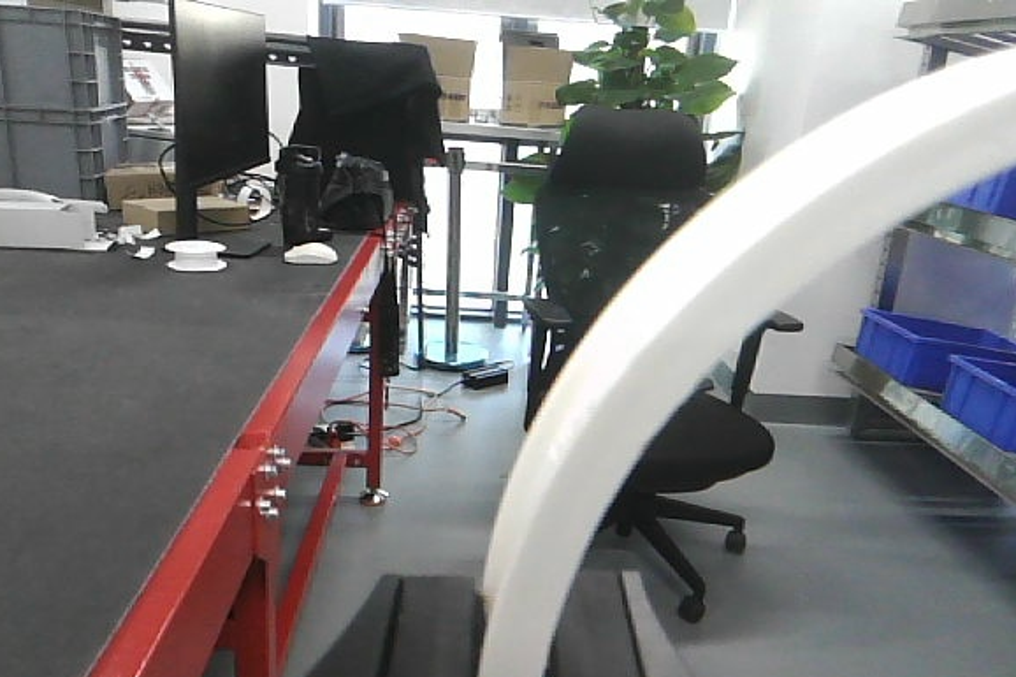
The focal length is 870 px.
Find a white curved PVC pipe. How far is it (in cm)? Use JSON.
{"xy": [972, 118], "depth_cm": 7.4}
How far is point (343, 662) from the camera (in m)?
0.09
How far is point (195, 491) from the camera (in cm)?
81.3
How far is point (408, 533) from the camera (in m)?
2.15
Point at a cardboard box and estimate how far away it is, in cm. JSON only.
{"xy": [538, 71], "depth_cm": 300.7}
